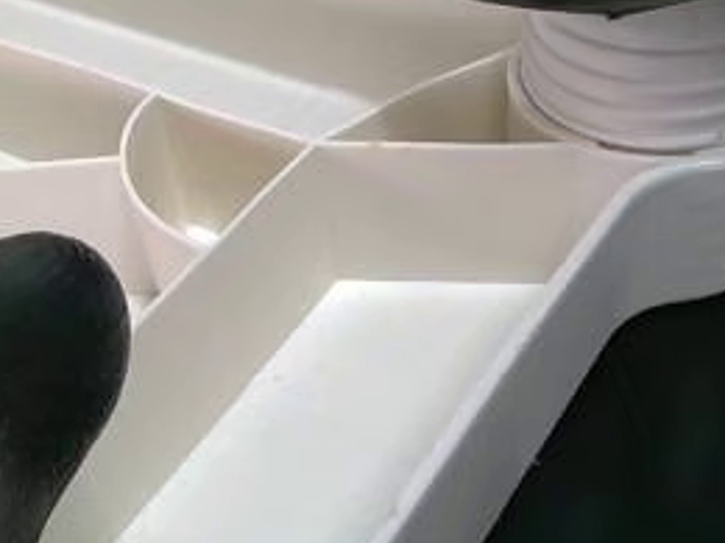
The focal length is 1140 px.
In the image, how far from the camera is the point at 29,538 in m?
0.082

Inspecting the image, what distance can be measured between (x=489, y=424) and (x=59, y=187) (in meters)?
0.083

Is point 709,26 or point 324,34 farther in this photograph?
point 324,34

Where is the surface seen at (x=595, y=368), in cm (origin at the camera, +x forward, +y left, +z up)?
(19.2, -3.9, -1.6)

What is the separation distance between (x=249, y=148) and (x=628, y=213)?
2.50 inches

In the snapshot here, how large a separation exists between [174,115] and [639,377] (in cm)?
9.0

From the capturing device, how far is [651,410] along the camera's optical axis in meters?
0.183

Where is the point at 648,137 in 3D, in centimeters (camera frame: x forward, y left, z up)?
(17.0, -4.3, 2.0)

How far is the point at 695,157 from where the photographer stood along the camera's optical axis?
0.556ft

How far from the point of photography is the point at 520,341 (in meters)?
0.148

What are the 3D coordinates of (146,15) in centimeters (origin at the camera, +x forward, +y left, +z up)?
(24.4, 4.7, 5.6)

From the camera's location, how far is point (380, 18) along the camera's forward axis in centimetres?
21.1

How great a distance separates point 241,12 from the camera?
0.751 ft

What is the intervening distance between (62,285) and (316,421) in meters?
0.084

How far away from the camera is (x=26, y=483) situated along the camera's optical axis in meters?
0.081

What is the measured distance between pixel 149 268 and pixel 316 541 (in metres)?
0.058

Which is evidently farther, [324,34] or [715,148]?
[324,34]

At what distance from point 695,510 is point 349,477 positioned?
5.2cm

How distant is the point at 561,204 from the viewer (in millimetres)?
175

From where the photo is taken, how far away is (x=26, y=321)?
8.3 cm
